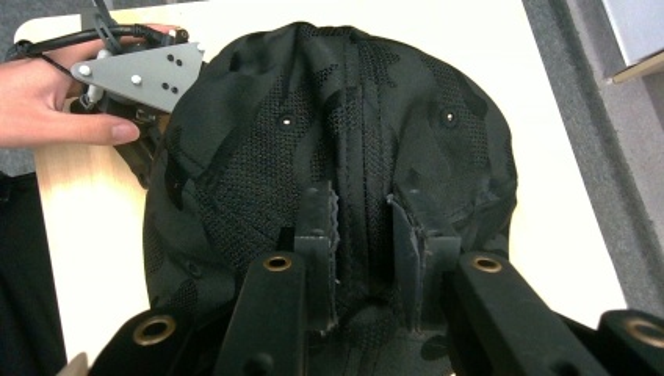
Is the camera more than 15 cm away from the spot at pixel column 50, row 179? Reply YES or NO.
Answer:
YES
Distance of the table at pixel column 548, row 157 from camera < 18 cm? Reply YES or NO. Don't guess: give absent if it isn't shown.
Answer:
NO
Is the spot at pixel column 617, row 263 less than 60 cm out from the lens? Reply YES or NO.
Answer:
NO
